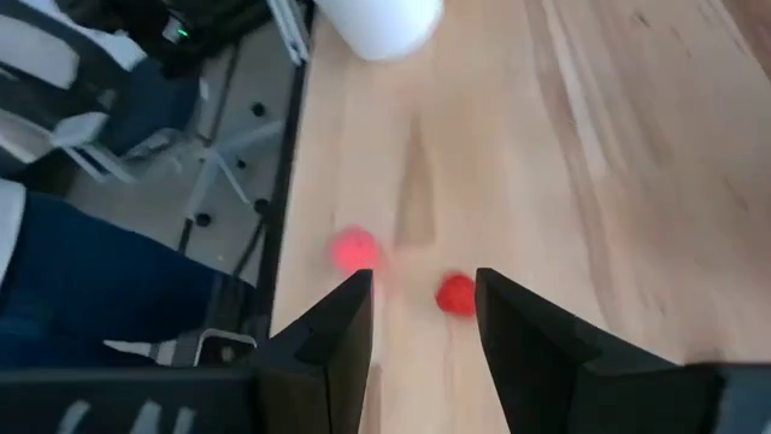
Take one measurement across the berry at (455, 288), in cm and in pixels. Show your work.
Real size ≈ 2.4 cm
Edge pixels: (455, 273), (455, 316)
Apparent size = 316 - 273 = 43 px
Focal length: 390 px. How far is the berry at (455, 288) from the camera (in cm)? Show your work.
Depth = focal length * real size / apparent size = 390 * 2.4 / 43 = 21.8 cm
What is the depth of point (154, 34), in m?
0.542
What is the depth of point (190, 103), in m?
1.412
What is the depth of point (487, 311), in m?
0.093
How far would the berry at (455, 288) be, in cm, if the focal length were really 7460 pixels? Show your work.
Depth = focal length * real size / apparent size = 7460 * 2.4 / 43 = 416.4 cm
